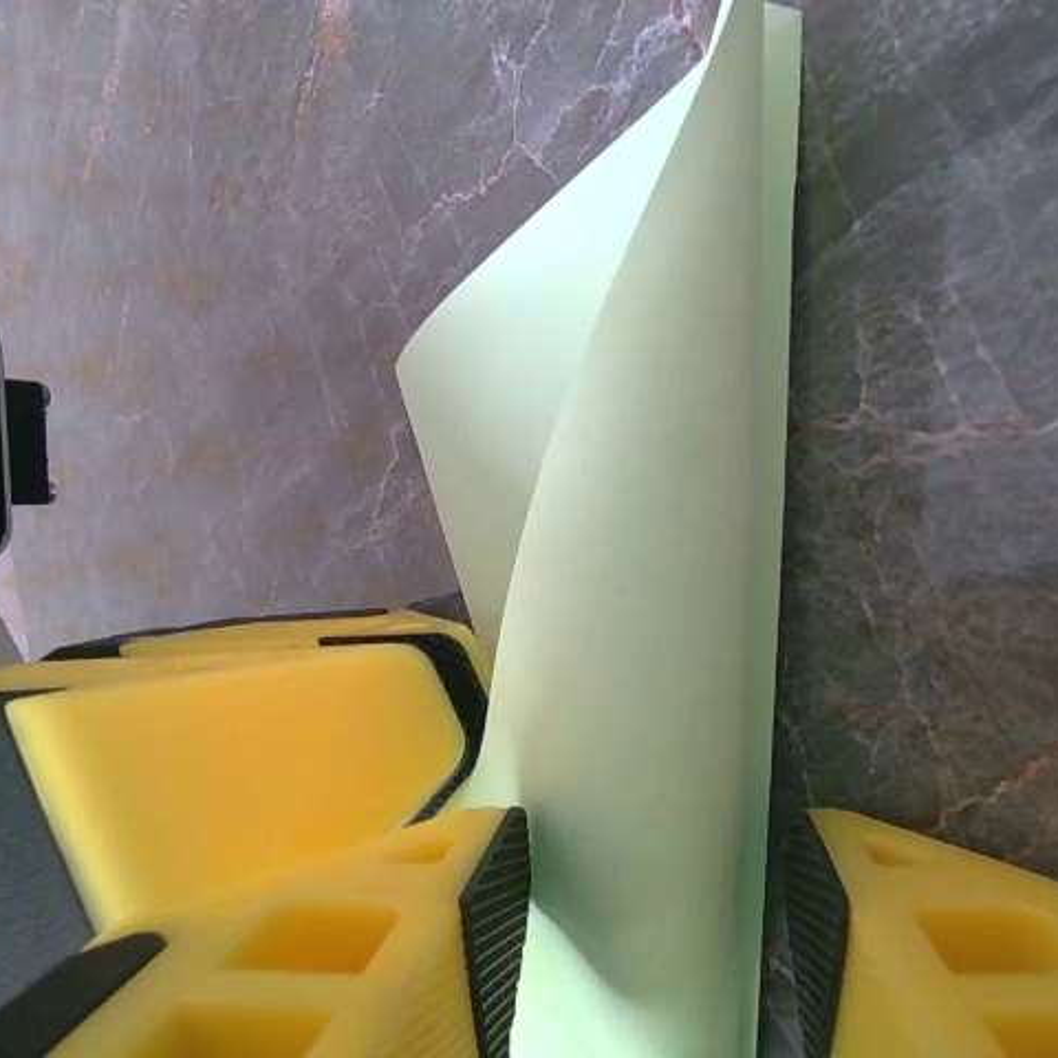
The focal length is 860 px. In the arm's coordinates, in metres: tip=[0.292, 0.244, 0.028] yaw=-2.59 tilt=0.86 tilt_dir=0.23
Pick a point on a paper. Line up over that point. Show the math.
Paper: at (649, 664)
Spot straight below the gripper: (660, 846)
Error right in the picture ≈ 0.005 m
Error up in the picture ≈ 0.024 m
Picture right, in the arm's axes = (cos(yaw), sin(yaw)) = (cos(-2.59), sin(-2.59)) = (-0.852, -0.524)
Picture up, in the arm's axes = (-sin(yaw), cos(yaw)) = (0.524, -0.852)
Move = error right × picture right + error up × picture up = 0.005 × (-0.852, -0.524) + 0.024 × (0.524, -0.852) = (0.008, -0.023) m
Goal = tip + move = (0.292, 0.244) + (0.008, -0.023) = (0.300, 0.221) m
Length of the move = √(0.008² + (-0.023)²) = 0.024 m
Lined up before moving (within 0.02 m)? 0.024 ≥ 0.02, so no
